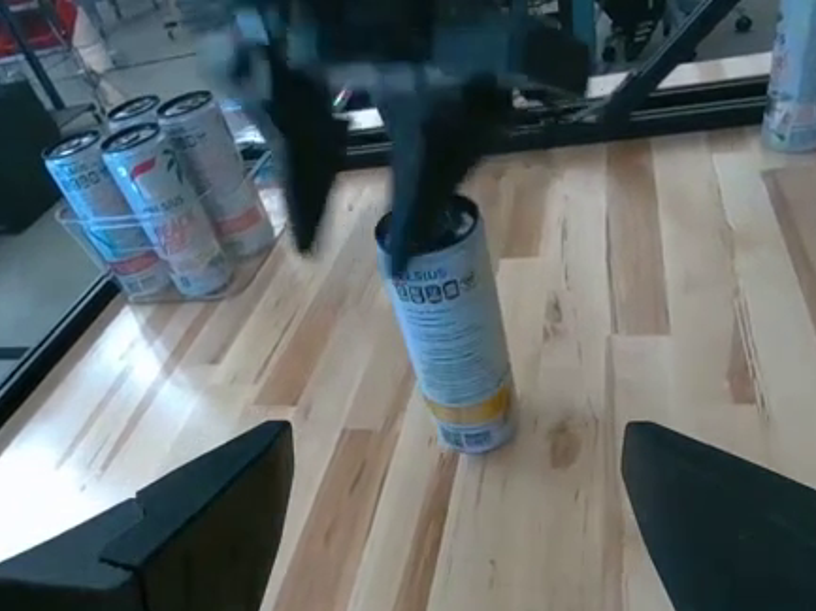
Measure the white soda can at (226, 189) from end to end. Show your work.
Physical span ≈ 15.9 cm
Endpoints: (181, 97), (257, 251)
Span in the image = √((257 − 181)² + (251 − 97)²) = 172 px
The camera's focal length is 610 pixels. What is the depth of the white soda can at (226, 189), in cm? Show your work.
Distance from the camera = focal length × physical span / span in the image = 610 × 15.9 / 172 = 56.4 cm
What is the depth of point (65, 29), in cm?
405.2
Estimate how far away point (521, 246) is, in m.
0.549
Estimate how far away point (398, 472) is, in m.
0.394
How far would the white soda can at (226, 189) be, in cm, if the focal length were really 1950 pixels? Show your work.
Distance from the camera = focal length × physical span / span in the image = 1950 × 15.9 / 172 = 180.3 cm
